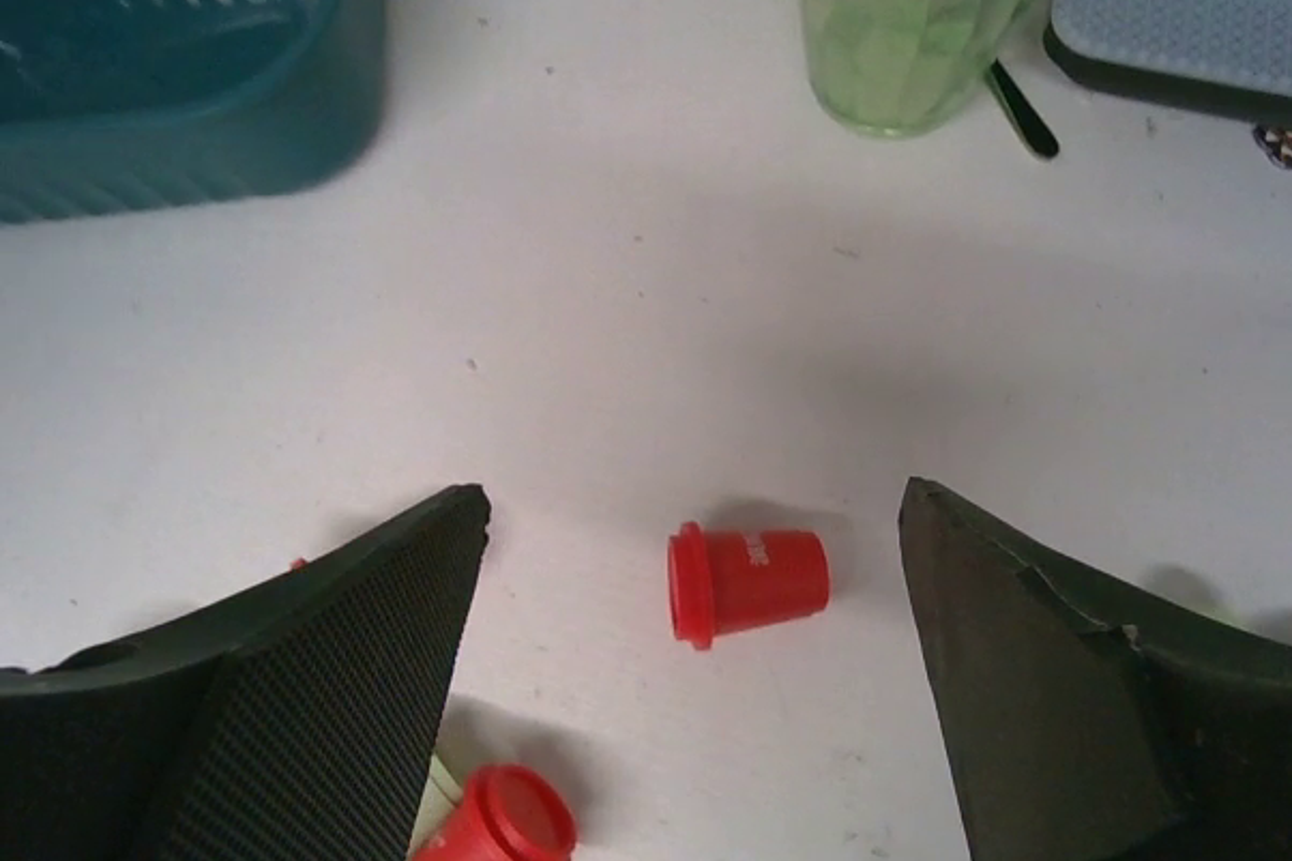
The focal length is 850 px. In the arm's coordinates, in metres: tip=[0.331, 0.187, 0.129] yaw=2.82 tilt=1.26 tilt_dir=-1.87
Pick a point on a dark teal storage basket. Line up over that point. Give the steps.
Dark teal storage basket: pixel (194, 31)
Spot straight below the gripper: (694, 590)
Gap right in the picture: about -0.202 m
Gap up in the picture: about 0.228 m
Picture right, in the arm's axes = (cos(yaw), sin(yaw)) = (cos(2.82), sin(2.82)) = (-0.949, 0.316)
Picture up, in the arm's axes = (-sin(yaw), cos(yaw)) = (-0.316, -0.949)
Move = gap right * picture right + gap up * picture up = -0.202 * (-0.949, 0.316) + 0.228 * (-0.316, -0.949) = (0.120, -0.280) m
New position = tip + move = (0.331, 0.187) + (0.120, -0.280) = (0.451, -0.093) m
Length of the move = sqrt(0.120^2 + (-0.280)^2) = 0.305 m
Lined up before moving (within 0.02 m)? 0.305 >= 0.02, so no
